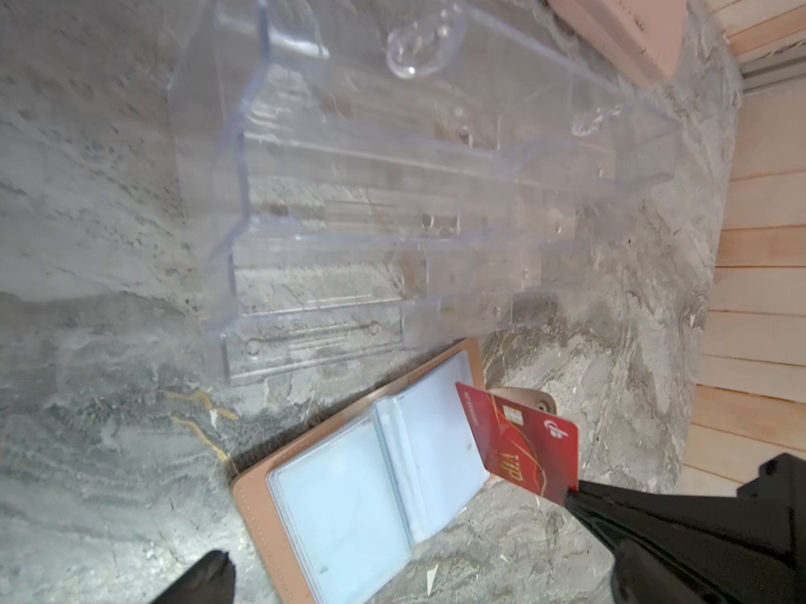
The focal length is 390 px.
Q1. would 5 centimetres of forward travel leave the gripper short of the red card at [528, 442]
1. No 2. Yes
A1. 2

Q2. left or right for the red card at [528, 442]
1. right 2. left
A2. 1

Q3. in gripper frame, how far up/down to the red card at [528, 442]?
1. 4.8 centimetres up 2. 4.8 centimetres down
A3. 2

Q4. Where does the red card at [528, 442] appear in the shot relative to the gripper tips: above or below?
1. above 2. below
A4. 1

